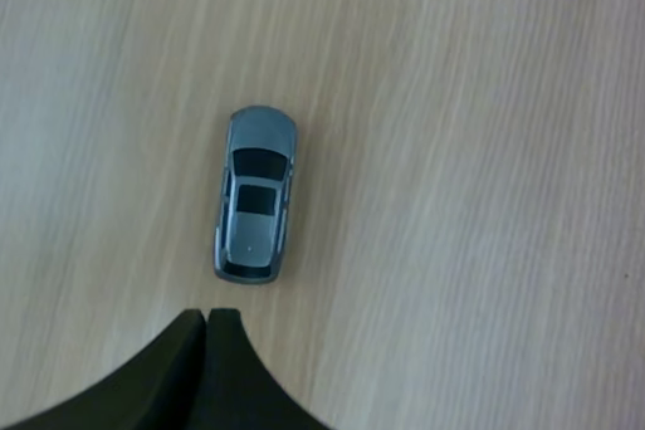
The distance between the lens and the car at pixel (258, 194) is 17.8 cm.
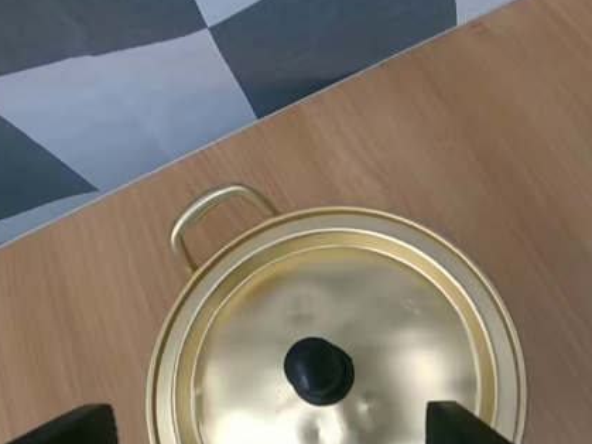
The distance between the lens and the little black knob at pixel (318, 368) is 22.3 cm.
